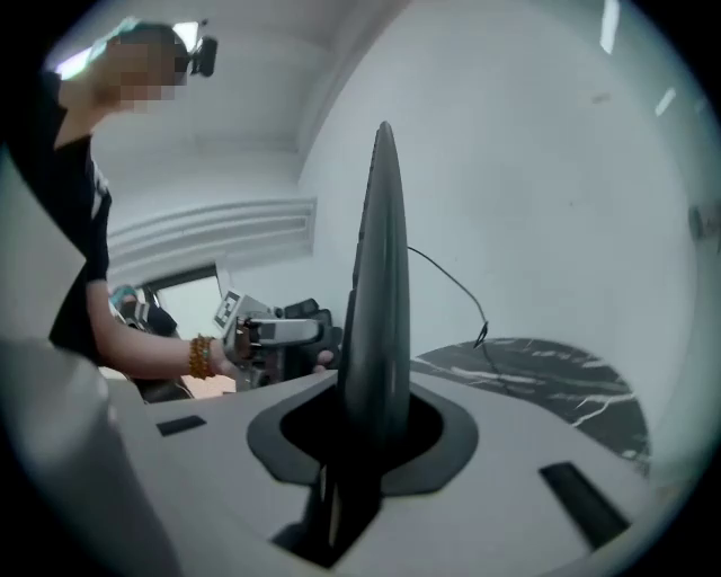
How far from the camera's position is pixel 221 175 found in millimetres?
1391

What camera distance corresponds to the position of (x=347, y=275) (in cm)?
141.2

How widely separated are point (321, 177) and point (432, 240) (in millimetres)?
1192

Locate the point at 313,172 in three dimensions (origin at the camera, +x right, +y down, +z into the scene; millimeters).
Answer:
(-481, -1099, 1438)

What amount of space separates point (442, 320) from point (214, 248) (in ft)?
6.76

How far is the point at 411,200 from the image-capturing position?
0.78m

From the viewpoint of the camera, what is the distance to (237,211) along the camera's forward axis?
124.3 cm

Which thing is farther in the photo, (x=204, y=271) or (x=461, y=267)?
(x=204, y=271)

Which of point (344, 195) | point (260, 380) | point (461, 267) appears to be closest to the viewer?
point (260, 380)

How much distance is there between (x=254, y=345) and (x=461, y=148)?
34.89 inches

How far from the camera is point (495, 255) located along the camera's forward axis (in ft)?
1.82

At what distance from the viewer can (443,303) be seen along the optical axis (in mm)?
790

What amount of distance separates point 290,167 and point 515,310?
100.75 inches

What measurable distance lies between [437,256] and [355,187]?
0.73 metres

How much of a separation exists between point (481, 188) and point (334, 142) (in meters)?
1.16

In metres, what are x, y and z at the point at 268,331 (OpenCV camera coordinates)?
(-0.117, 0.056, 0.192)

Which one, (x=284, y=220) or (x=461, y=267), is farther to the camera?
(x=284, y=220)

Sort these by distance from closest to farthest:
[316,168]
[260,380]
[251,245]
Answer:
1. [260,380]
2. [316,168]
3. [251,245]

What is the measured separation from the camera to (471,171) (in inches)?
20.69

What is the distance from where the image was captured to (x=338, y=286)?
158.4 centimetres

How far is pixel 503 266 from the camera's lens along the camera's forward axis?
1.776 feet

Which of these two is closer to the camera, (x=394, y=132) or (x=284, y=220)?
(x=394, y=132)

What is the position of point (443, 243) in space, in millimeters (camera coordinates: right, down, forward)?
(360, -193, 719)
